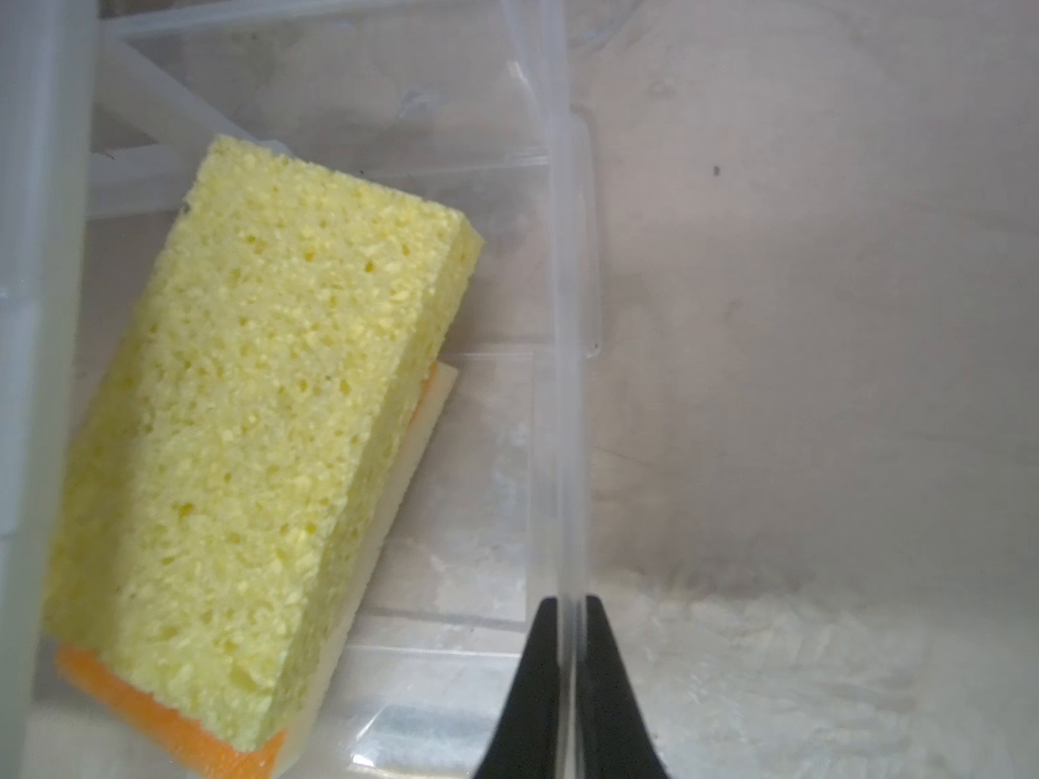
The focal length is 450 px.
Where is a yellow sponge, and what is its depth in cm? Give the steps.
Pixel: (239, 439)
Endpoints: (101, 383), (379, 493)
Size in pixels = √((379 - 101)² + (493 - 383)²) = 299 px
Actual size ≈ 7.5 cm
Distance = focal length · actual size / size in pixels = 450 · 7.5 / 299 = 11.3 cm
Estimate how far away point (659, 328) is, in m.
0.143
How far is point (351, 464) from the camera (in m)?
0.103
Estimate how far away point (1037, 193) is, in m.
0.132
